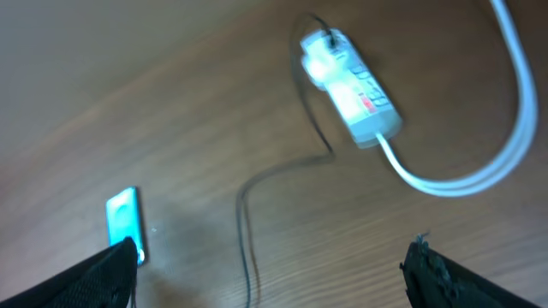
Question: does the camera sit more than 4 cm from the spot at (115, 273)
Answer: Yes.

